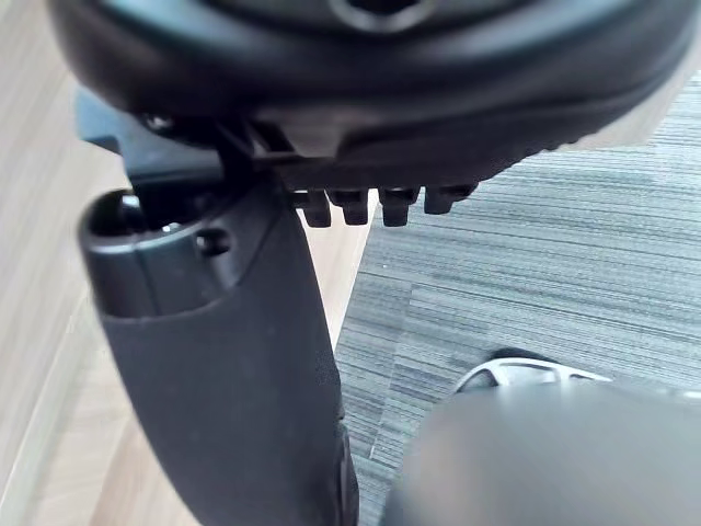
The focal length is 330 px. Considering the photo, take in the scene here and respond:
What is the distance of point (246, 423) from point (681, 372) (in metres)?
0.65

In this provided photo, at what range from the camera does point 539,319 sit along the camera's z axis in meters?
0.54

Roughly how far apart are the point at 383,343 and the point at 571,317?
0.31 metres

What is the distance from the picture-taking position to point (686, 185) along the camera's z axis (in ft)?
1.76

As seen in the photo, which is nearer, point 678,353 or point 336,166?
point 336,166

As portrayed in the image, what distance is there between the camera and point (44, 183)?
0.26 metres

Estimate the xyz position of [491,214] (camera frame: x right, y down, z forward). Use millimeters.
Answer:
(248, -100, 616)

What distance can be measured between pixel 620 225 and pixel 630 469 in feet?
1.80

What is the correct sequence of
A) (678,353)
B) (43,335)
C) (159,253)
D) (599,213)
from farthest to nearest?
(599,213) > (678,353) > (43,335) > (159,253)

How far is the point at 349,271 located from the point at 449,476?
0.52 meters

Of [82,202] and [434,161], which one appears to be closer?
[434,161]

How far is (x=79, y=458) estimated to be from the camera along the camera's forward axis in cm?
24.0

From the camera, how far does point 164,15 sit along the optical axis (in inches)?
1.44

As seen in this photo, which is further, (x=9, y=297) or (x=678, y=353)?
(x=678, y=353)

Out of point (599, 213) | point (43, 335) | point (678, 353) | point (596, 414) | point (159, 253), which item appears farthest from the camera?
point (599, 213)

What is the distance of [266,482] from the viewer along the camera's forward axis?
6.6 centimetres

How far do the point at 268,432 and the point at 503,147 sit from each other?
6.7cm

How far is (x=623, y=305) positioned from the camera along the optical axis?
514mm

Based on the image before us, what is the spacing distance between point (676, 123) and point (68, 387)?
89.3cm

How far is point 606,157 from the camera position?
585mm

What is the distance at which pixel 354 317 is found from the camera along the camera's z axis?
2.086 ft

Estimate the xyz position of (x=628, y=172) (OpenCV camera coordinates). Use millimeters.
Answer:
(466, -165, 568)

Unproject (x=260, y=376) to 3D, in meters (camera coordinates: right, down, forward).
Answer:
(-0.017, 0.019, 0.059)
